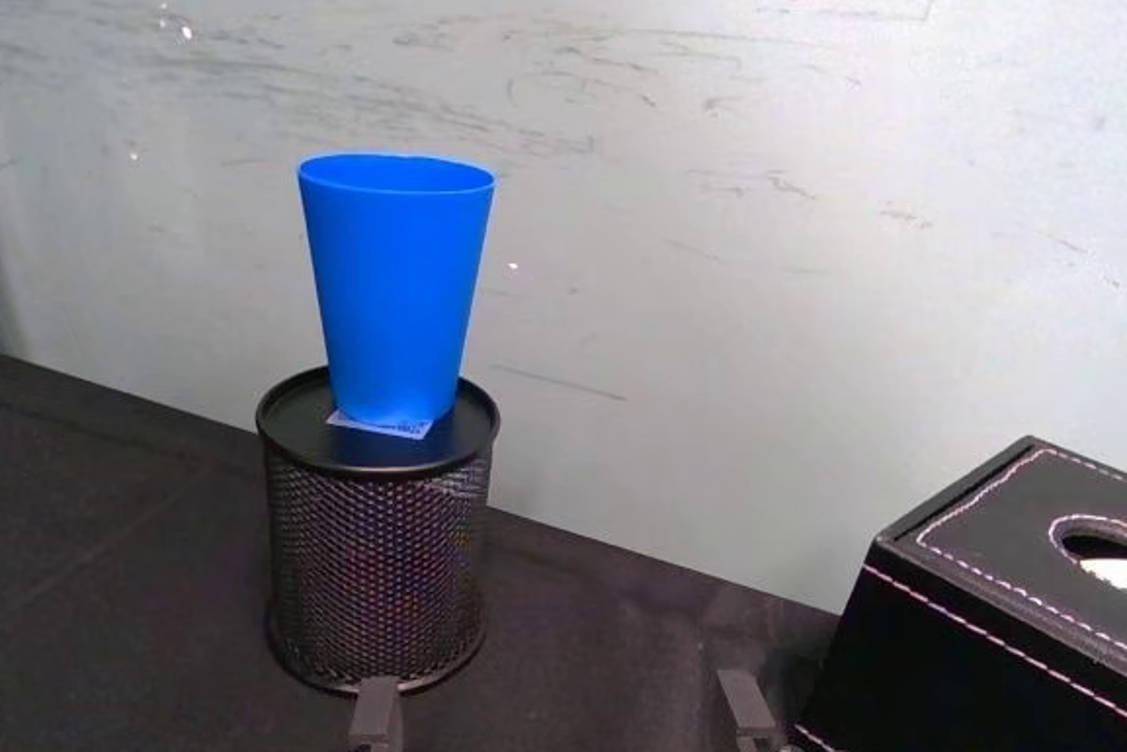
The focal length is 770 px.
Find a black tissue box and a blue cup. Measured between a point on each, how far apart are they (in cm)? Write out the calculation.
Black tissue box: at (973, 676), depth ≈ 21.6 cm
Blue cup: at (395, 221), depth ≈ 22.2 cm
Offset across the image ≈ 21.0 cm
Depth offset = 22.2 - 21.6 = 0.6 cm
Straight-line distance = √(offset across the image² + depth offset²) = √(21.0² + 0.6²) = 21.0 cm
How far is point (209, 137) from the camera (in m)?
0.688
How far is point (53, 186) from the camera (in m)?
0.801
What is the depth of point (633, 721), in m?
0.280
